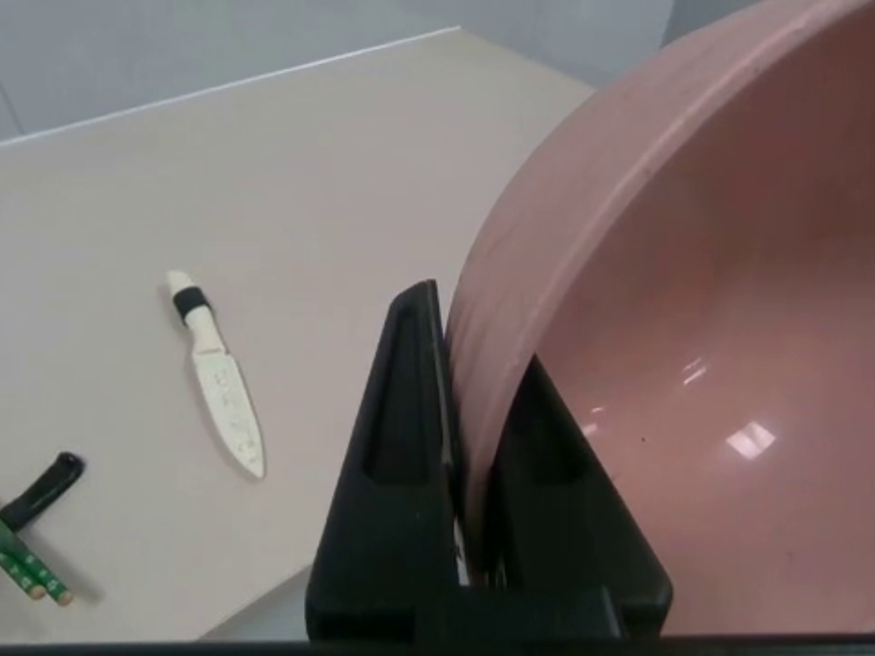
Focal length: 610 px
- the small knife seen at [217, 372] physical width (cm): 2.8
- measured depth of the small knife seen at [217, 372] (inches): 15.3
